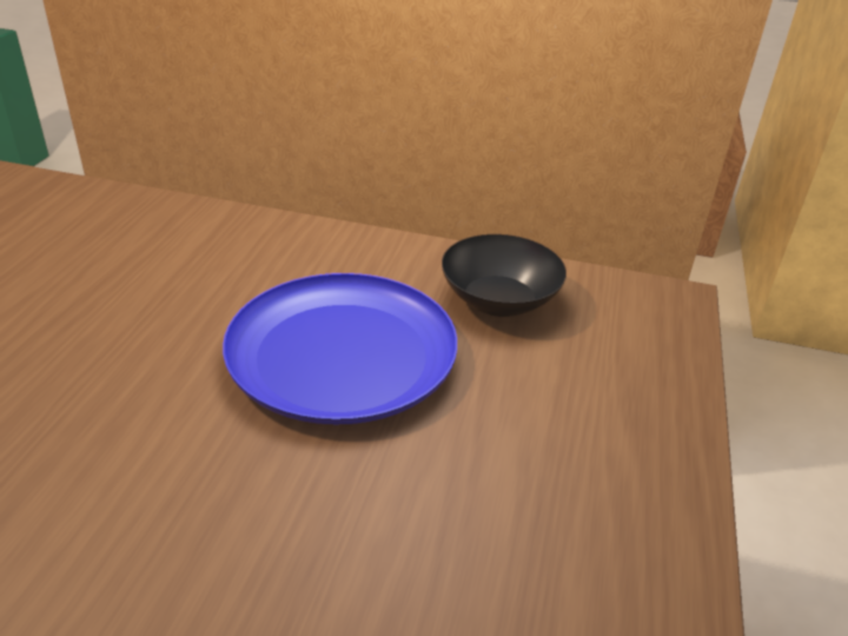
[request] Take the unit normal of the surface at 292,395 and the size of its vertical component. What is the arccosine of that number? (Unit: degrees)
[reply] 0
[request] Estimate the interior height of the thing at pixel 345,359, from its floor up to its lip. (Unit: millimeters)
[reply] 20
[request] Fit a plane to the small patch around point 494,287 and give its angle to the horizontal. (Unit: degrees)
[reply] 0
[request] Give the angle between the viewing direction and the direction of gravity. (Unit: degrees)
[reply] 53
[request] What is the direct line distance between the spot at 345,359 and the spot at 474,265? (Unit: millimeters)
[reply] 200
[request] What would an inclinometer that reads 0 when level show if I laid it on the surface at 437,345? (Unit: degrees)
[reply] 21
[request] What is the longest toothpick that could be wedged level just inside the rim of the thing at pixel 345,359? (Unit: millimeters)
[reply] 215
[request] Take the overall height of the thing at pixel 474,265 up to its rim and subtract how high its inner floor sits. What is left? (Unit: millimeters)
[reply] 37
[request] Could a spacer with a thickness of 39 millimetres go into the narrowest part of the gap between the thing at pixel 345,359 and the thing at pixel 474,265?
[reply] No.
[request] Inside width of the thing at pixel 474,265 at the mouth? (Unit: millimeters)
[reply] 128
